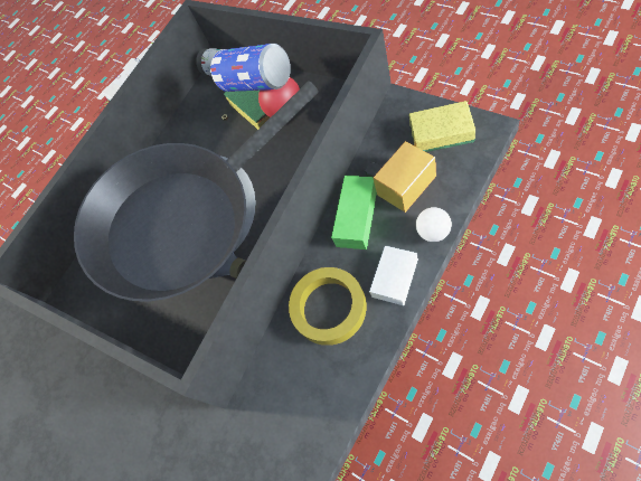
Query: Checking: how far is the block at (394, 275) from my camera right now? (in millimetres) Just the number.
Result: 677
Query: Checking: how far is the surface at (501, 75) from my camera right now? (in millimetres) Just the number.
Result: 1609
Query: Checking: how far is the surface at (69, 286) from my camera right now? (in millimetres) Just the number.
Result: 830
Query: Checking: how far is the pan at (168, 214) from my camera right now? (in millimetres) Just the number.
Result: 718
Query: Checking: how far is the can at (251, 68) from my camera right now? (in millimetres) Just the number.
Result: 727
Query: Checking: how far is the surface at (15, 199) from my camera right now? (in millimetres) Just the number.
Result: 1903
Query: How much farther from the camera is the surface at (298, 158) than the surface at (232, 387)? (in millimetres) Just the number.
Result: 158
